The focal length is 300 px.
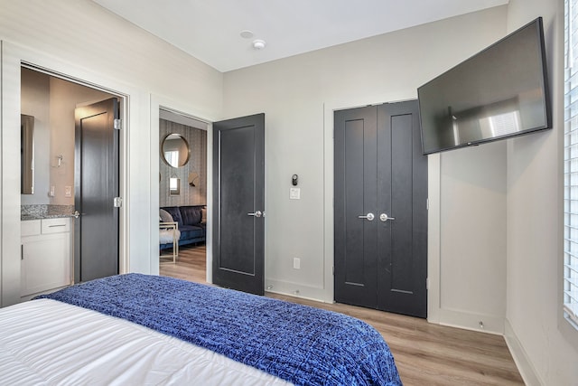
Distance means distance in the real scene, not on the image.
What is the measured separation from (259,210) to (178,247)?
342cm

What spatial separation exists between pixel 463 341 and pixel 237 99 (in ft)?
11.5

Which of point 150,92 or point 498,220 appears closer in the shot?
point 498,220

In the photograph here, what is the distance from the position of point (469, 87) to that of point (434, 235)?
1307mm

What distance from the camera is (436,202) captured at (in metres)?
2.76

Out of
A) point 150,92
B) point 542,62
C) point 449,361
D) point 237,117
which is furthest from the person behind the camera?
point 237,117

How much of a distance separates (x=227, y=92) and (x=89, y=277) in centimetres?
268

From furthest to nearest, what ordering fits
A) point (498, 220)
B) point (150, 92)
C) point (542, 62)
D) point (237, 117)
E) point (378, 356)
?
point (237, 117)
point (150, 92)
point (498, 220)
point (542, 62)
point (378, 356)

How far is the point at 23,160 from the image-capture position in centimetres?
354

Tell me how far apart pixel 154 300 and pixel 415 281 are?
91.9 inches

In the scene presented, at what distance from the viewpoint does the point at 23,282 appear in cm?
289

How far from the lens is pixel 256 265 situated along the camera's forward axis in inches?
134

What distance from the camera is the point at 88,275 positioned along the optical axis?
3088 millimetres

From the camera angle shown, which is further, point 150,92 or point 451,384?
point 150,92

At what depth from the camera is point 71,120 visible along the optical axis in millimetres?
3559

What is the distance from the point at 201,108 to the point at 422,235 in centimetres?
287

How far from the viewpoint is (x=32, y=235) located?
2979 millimetres

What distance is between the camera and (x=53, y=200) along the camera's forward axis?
3.70 m

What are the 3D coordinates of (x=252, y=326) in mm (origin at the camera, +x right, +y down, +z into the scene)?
(-145, 530, 1181)

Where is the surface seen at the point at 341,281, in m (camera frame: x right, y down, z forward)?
(0.57, 0.95, 3.19)

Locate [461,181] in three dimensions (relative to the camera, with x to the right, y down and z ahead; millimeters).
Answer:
(1550, -105, 2668)

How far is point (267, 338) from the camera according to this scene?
108 centimetres
